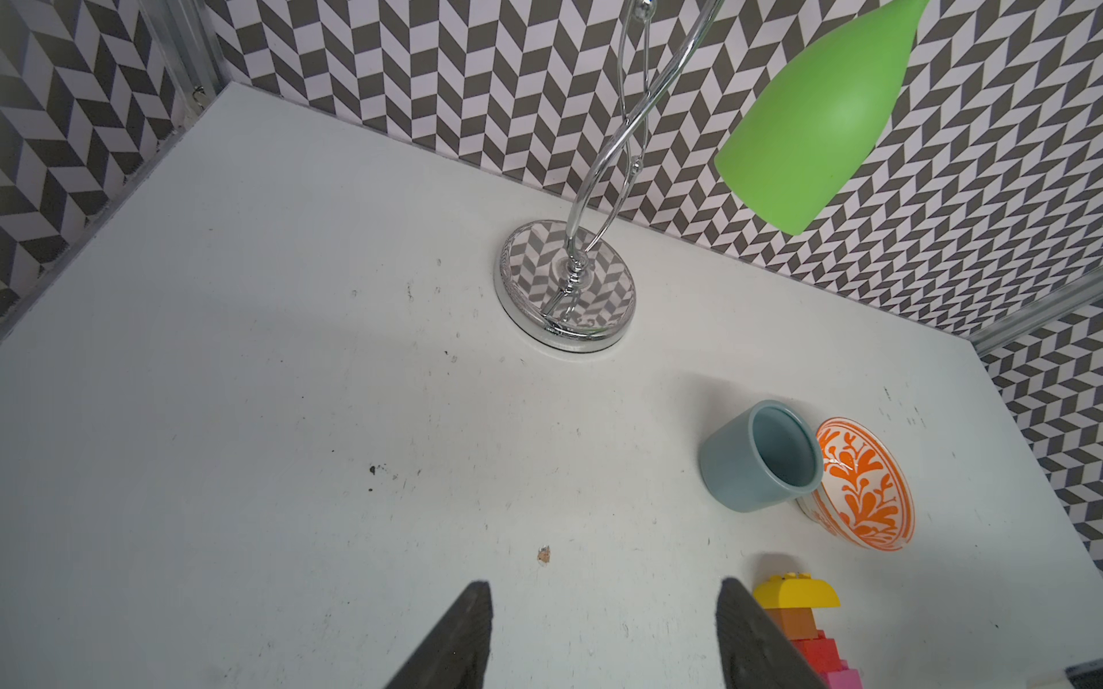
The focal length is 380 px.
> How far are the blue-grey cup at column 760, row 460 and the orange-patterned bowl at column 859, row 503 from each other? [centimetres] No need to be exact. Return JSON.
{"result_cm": 18}
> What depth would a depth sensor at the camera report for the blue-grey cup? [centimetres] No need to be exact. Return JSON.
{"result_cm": 30}
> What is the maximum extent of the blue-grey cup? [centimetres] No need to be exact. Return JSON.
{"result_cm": 10}
